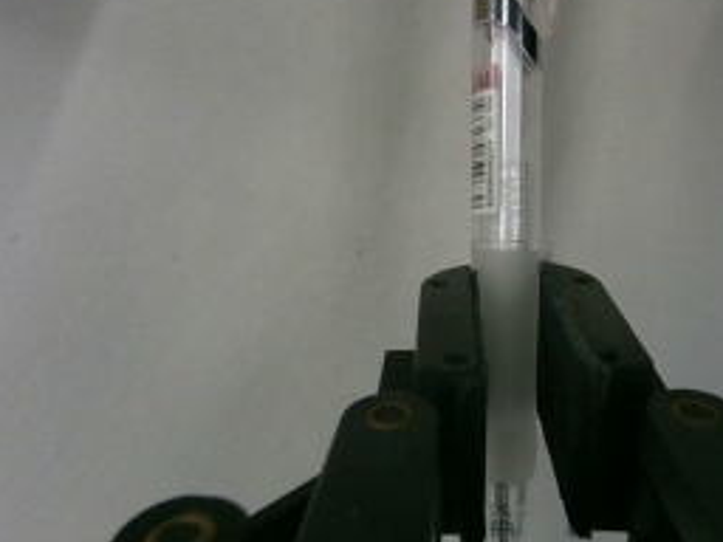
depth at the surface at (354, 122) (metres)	0.151
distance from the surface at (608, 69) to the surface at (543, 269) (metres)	0.077
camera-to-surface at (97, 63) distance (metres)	0.160
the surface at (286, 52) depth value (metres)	0.154
